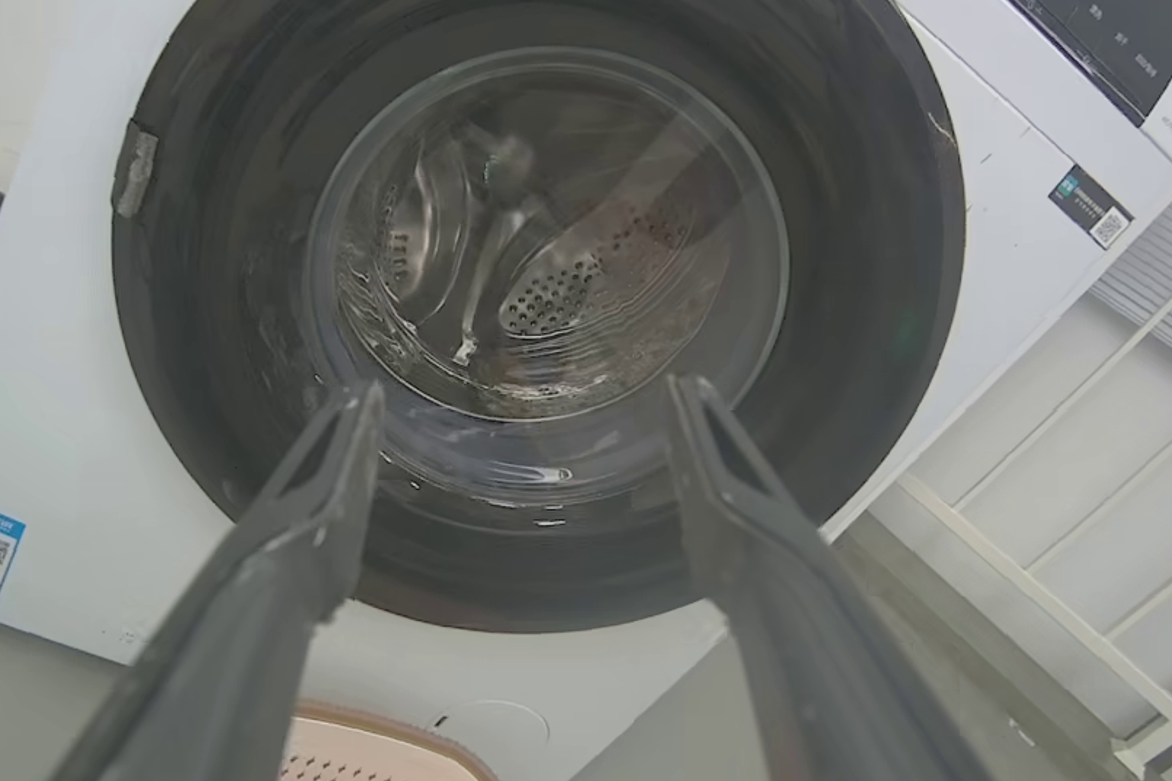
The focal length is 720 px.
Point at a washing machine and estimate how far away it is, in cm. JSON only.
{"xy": [524, 130], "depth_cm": 43.7}
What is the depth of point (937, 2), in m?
0.390
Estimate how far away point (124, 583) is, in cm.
53.9
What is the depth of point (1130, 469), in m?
1.539
